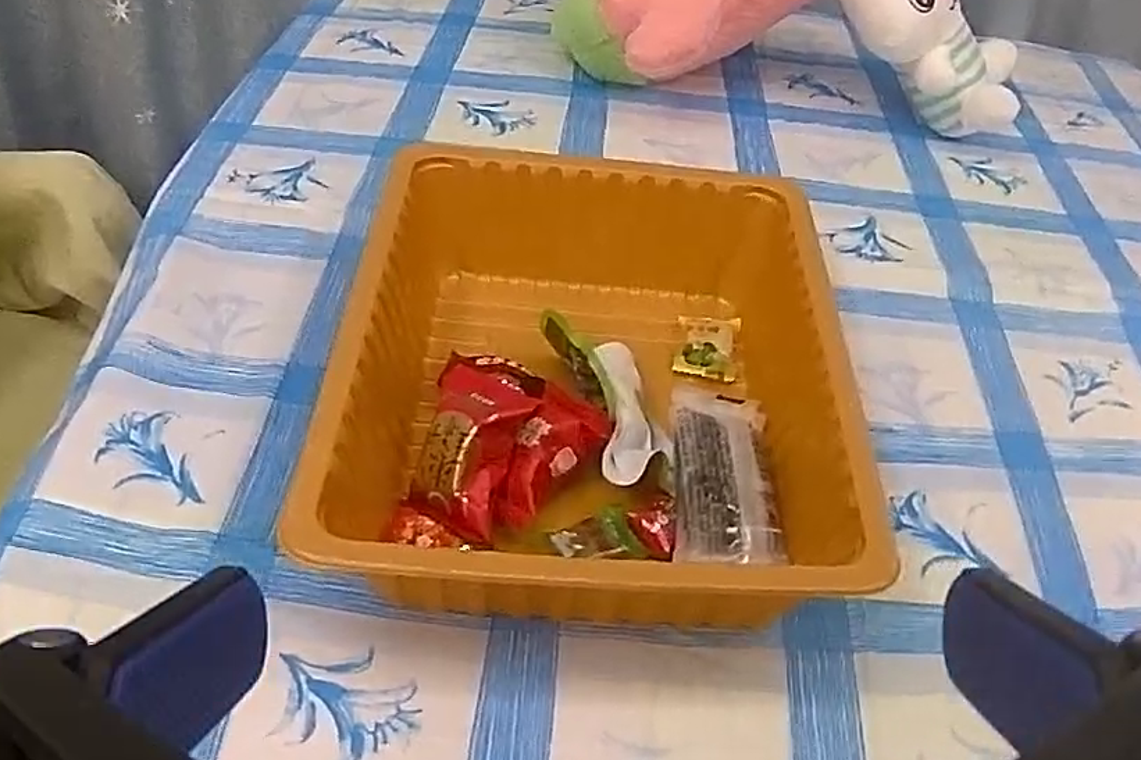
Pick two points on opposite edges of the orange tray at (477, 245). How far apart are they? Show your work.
Actual size ~ 21.6 cm
Edge pixels: (325, 369), (861, 411)
Size in the image = sqrt((861 - 325)**2 + (411 - 369)**2) = 538 px
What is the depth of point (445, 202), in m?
0.539
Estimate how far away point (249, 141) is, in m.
0.643
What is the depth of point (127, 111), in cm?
102.8
